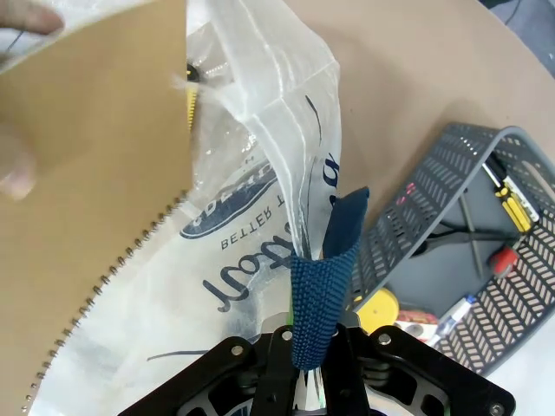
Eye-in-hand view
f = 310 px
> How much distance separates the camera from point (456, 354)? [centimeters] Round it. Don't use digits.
Thirty-seven centimetres.
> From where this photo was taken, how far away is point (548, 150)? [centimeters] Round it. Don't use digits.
Thirty-one centimetres.
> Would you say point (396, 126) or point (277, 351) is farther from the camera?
Point (396, 126).
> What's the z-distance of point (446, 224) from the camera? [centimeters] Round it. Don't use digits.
Thirty-six centimetres.
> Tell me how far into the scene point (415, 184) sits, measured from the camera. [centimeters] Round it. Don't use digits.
Thirty-two centimetres.
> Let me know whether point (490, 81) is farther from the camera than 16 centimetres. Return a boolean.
True
